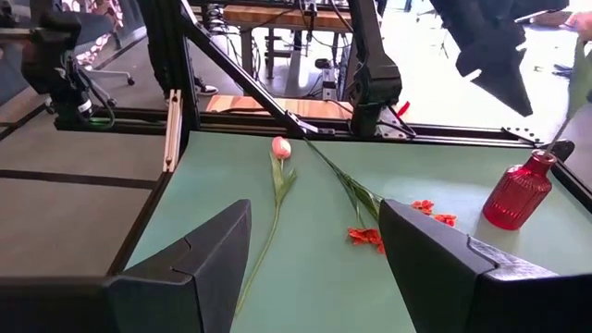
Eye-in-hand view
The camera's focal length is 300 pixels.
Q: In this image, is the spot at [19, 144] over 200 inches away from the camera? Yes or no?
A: No
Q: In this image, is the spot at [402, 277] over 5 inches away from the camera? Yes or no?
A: No
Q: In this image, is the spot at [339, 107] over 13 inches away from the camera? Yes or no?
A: Yes
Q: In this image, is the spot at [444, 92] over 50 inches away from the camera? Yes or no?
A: Yes
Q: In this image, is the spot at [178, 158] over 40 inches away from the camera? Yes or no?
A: No
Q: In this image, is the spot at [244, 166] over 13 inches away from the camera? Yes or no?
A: Yes
